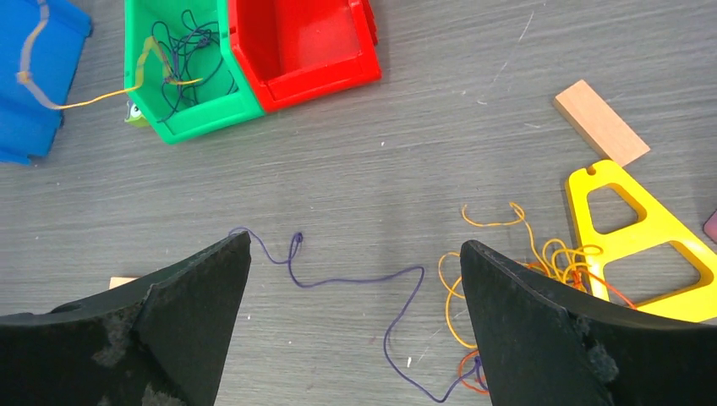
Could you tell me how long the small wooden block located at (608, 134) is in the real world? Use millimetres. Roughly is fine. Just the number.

74

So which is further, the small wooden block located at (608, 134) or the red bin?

red bin

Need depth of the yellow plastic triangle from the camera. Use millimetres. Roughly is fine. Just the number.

243

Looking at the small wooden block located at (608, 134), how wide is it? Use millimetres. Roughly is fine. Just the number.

29

